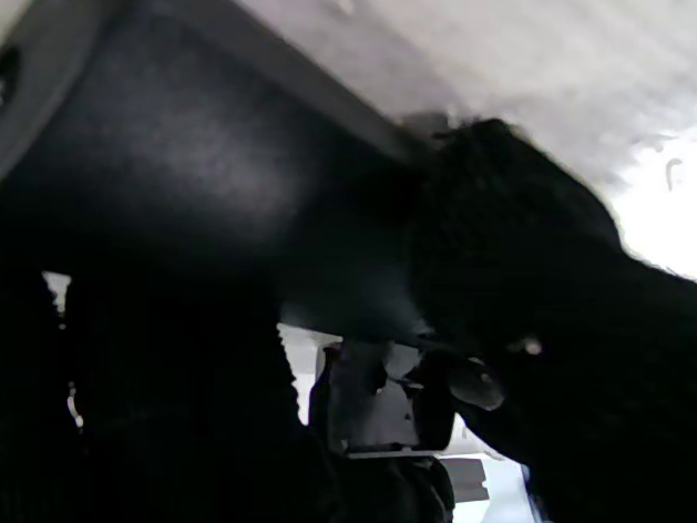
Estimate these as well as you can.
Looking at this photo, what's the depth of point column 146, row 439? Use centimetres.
It's 7.9 centimetres away.
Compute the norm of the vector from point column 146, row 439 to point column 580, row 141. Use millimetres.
Estimated: 78 millimetres.
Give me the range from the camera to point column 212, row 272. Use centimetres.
Its depth is about 8.6 centimetres.
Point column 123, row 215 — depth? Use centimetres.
That's 6.7 centimetres.
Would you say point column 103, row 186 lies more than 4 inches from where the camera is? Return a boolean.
false
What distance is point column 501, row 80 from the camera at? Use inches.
The depth is 3.3 inches.
